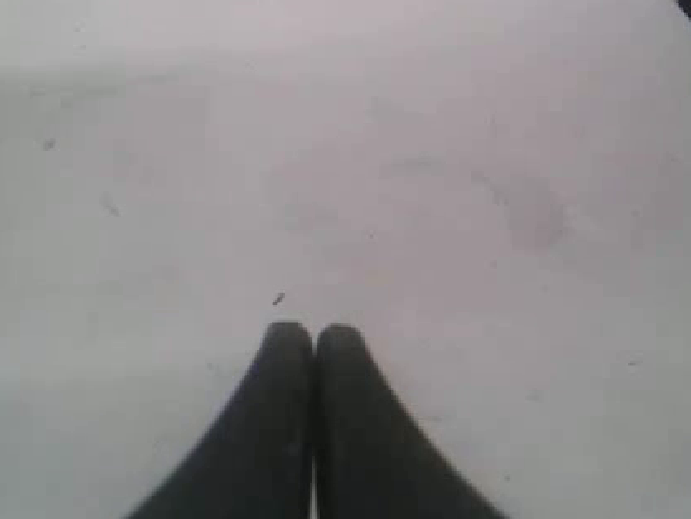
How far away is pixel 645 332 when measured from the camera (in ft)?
1.096

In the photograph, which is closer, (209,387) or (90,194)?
(209,387)

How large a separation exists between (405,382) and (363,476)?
0.794ft

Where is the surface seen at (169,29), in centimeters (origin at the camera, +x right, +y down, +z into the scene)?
(-11.3, -14.8, 50.9)

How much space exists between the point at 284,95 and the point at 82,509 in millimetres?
249

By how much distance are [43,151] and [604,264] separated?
0.285m

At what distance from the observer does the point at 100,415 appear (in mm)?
314

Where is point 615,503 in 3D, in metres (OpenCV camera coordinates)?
(0.089, 0.079, 0.286)

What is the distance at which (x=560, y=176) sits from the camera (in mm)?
400

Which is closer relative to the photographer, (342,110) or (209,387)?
(209,387)

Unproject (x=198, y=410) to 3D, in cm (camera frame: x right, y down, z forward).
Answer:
(-5.6, 5.6, 31.5)

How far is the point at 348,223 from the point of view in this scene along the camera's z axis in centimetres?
38.2

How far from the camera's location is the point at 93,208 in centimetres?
39.4

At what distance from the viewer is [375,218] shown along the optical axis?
38.4cm

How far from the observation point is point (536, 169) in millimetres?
403

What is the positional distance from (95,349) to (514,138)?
0.754ft

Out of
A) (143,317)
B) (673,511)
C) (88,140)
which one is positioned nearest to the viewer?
(673,511)

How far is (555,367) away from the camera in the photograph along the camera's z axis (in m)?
0.324

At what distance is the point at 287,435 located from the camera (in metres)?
0.088

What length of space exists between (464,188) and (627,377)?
11.8 cm

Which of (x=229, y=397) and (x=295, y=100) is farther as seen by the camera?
(x=295, y=100)

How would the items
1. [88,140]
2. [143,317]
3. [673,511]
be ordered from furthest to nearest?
[88,140] > [143,317] > [673,511]

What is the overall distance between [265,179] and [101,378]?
13.0cm
